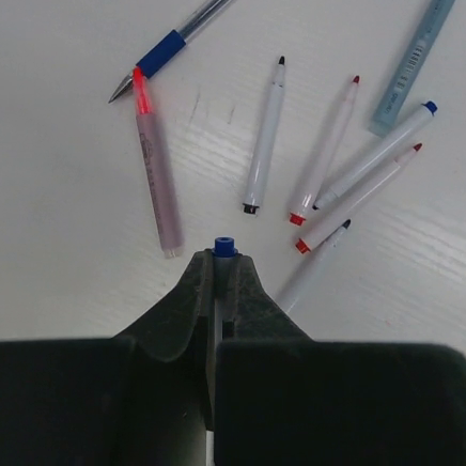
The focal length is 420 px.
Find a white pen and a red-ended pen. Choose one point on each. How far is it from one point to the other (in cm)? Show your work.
White pen: at (259, 171), depth ≈ 23.1 cm
Red-ended pen: at (152, 139), depth ≈ 22.8 cm
Difference in the image plane ≈ 6.1 cm
Depth difference = 23.1 - 22.8 = 0.3 cm
Distance = √(difference in the image plane² + depth difference²) = √(6.1² + 0.3²) = 6.1 cm
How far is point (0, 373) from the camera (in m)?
0.032
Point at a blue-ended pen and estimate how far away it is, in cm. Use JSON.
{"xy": [416, 55], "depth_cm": 22.0}
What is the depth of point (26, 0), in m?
0.237
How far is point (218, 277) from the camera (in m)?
0.120
